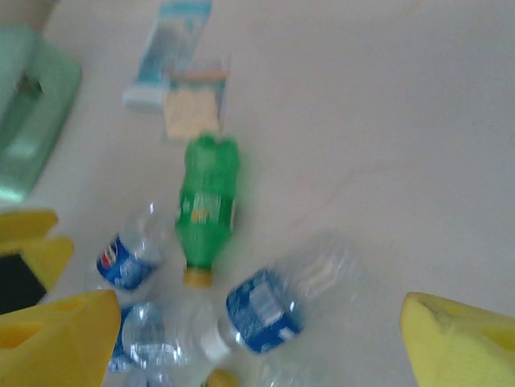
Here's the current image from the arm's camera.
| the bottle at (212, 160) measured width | 5.6cm |
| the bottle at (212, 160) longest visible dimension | 15.2cm |
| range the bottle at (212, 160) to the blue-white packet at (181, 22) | 26.3cm |
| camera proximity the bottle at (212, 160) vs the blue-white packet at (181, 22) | the bottle |
